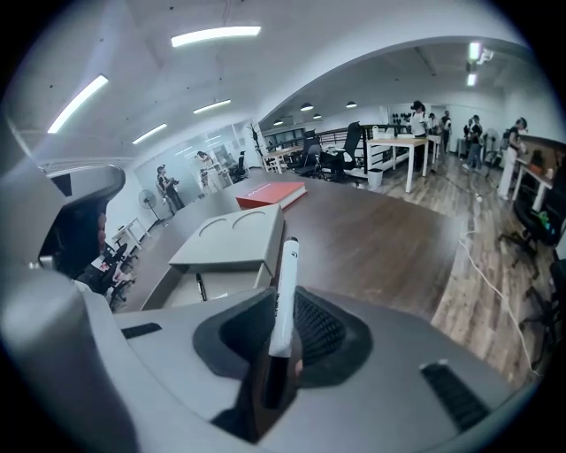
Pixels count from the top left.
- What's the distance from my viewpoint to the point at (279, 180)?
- 70.4 cm
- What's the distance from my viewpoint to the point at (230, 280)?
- 21.1 cm
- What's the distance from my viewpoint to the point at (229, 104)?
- 371.2 cm
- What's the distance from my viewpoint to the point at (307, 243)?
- 25.4 cm
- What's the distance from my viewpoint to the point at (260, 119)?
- 421.4 cm
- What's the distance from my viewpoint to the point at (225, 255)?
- 20.5 cm
